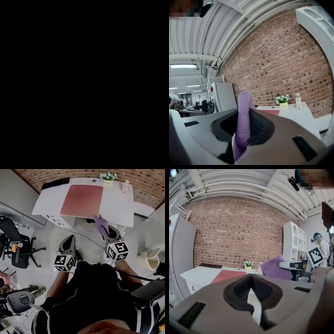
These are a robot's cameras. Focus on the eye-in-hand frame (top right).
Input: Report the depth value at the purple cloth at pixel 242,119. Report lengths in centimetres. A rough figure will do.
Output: about 8 centimetres
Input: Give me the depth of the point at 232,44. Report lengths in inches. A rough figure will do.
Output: about 46 inches
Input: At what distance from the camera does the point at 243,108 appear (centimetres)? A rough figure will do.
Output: about 9 centimetres
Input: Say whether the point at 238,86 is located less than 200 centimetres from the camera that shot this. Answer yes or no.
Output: yes
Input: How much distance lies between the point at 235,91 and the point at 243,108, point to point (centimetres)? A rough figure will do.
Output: about 144 centimetres
